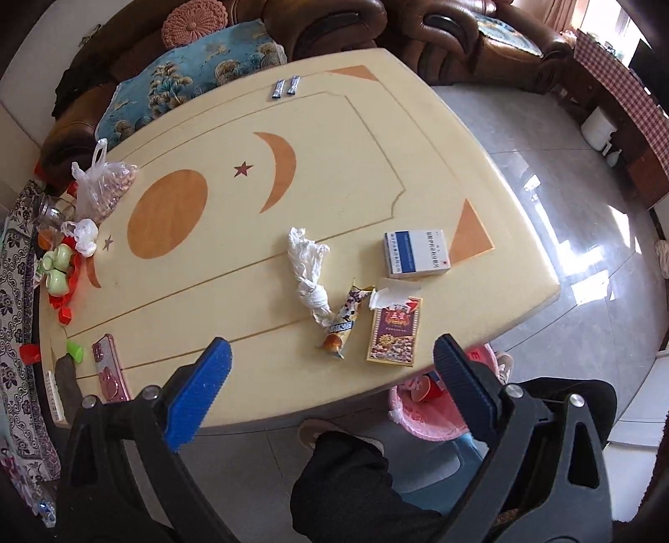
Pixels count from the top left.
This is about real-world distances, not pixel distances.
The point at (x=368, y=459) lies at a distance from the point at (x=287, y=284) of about 36.3 cm.
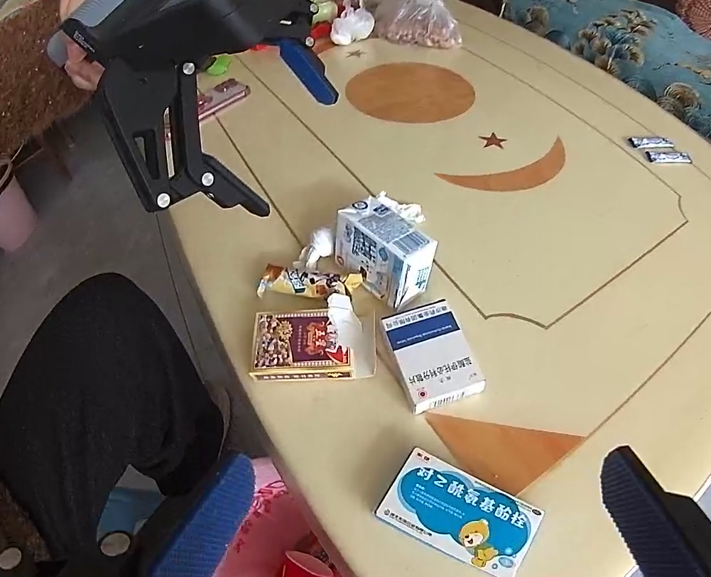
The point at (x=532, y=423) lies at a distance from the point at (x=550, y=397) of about 2.9 cm.
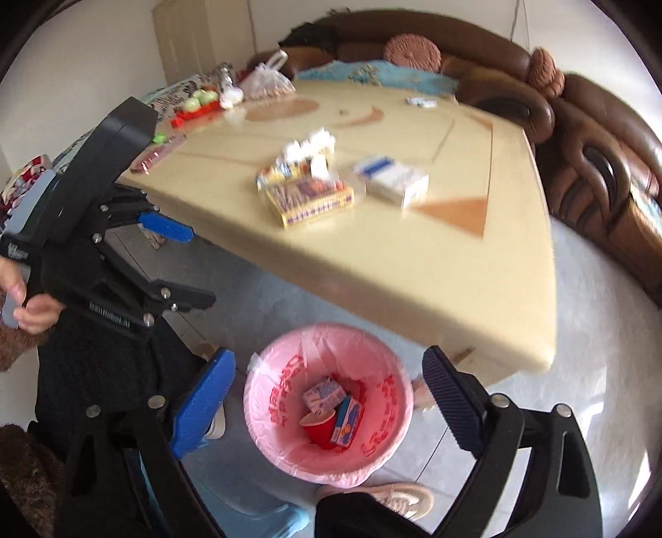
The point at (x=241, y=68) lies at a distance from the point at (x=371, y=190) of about 298.7 cm.
